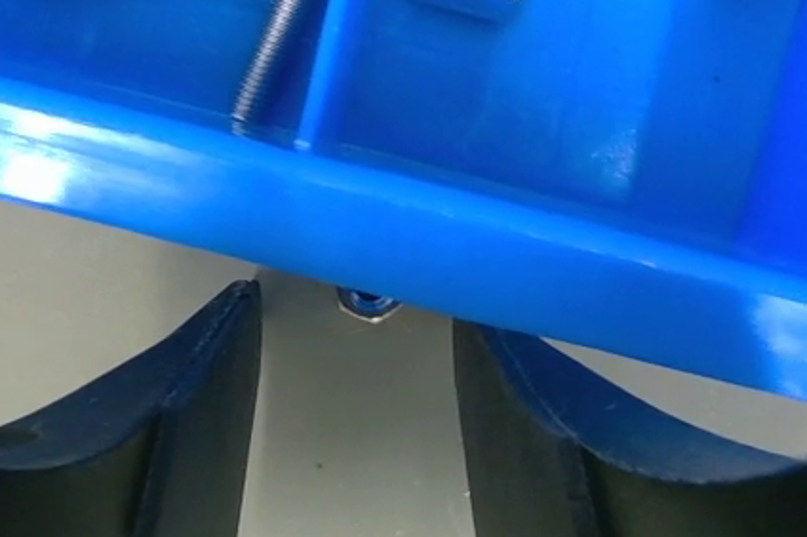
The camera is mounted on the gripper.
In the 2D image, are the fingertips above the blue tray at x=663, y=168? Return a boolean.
False
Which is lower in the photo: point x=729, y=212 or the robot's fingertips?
The robot's fingertips
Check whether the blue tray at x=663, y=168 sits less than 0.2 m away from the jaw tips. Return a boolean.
True
